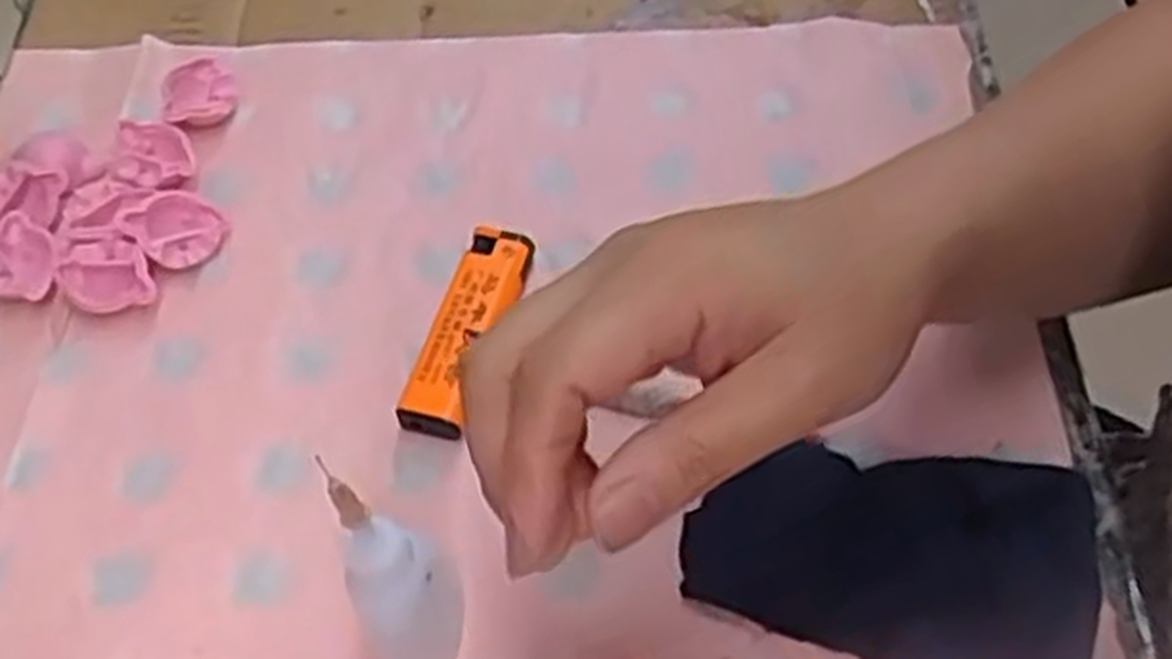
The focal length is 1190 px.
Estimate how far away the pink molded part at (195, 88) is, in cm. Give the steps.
Endpoints: (162, 92), (237, 92)
Actual span ~ 3.1 cm
Apparent span = 237 - 162 = 75 px
Distance from the camera = focal length * actual span / apparent span = 1190 * 3.1 / 75 = 49.2 cm
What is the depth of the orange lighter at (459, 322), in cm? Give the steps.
Endpoints: (511, 231), (422, 433)
Actual span ~ 7.7 cm
Apparent span = sqrt((511 - 422)**2 + (433 - 231)**2) = 221 px
Distance from the camera = focal length * actual span / apparent span = 1190 * 7.7 / 221 = 41.5 cm
